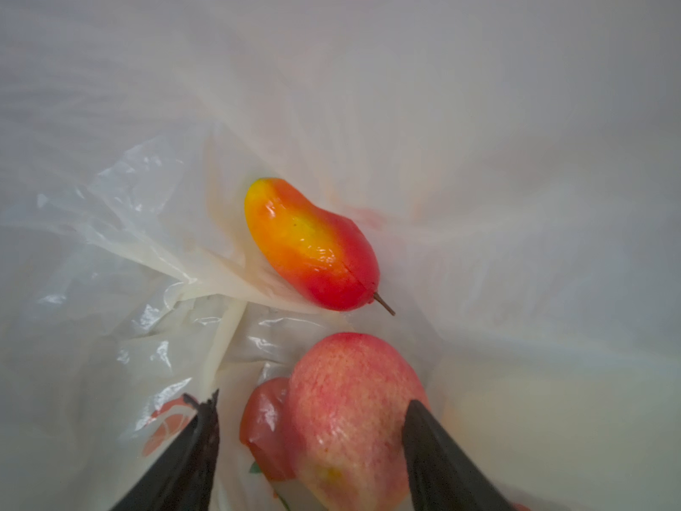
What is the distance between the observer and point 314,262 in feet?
0.47

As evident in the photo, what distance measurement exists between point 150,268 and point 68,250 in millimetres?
46

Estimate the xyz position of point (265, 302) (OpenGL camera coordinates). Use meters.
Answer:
(-0.044, -0.025, -0.159)

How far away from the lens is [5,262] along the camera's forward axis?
138 millimetres

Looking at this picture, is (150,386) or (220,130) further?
(220,130)

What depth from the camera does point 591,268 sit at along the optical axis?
235mm

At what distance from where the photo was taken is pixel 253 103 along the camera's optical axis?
0.22m

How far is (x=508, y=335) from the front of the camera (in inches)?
7.67

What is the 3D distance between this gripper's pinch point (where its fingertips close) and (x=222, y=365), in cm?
7.0

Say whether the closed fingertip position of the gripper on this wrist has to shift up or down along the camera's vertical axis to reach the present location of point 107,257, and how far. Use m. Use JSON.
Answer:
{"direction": "up", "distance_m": 0.049}

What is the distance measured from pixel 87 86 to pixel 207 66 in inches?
3.49

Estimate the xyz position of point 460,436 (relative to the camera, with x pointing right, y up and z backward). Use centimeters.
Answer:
(6.3, -9.1, -16.1)

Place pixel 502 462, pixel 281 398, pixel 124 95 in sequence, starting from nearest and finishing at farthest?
1. pixel 281 398
2. pixel 502 462
3. pixel 124 95

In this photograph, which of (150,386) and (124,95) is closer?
(150,386)

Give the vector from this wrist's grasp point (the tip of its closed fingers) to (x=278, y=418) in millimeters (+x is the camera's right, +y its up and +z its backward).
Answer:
(-19, -18, -30)

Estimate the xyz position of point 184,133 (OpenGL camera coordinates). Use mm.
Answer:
(-114, 83, -198)

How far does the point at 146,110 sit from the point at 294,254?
0.16 metres

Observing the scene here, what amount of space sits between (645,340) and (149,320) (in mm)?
322

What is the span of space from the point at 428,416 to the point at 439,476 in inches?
0.59

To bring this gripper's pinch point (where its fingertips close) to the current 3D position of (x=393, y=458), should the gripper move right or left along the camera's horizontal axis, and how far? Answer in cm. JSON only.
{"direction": "right", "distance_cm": 2.6}

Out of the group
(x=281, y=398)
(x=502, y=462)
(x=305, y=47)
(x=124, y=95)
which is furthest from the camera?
(x=305, y=47)

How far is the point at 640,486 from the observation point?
0.579 ft

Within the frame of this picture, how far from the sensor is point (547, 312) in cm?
21.0

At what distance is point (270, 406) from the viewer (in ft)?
0.42

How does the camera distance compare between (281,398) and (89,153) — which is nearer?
(281,398)

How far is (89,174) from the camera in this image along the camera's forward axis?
16.8cm
